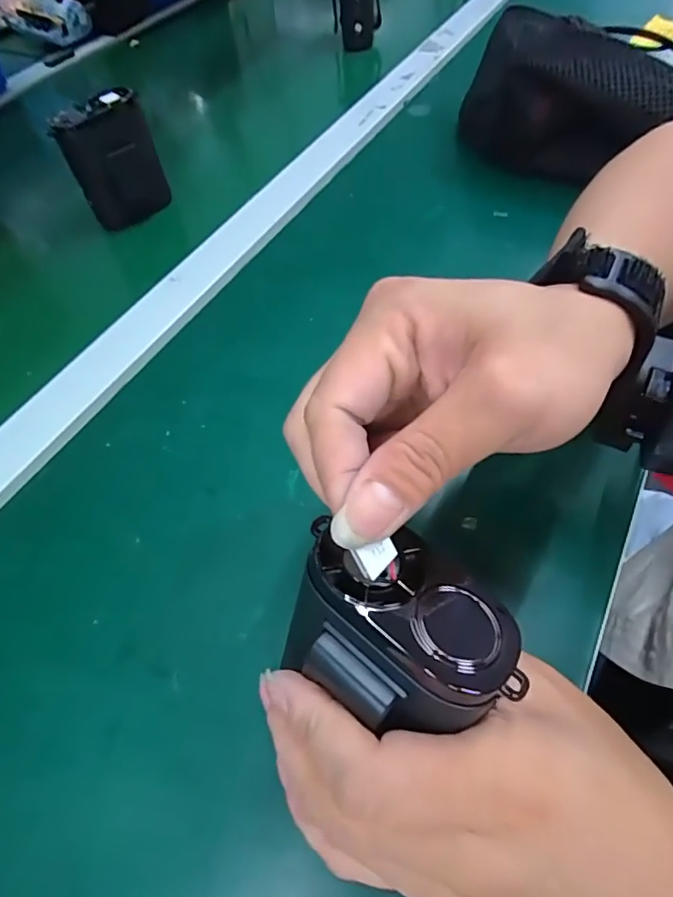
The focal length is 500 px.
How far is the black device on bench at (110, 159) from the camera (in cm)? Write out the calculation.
Endpoints: (88, 100), (150, 218)
Real span ≈ 10.8 cm
Span in pixels = √((150 - 88)² + (218 - 100)²) = 133 px
Depth = focal length × real span / span in pixels = 500 × 10.8 / 133 = 40.6 cm
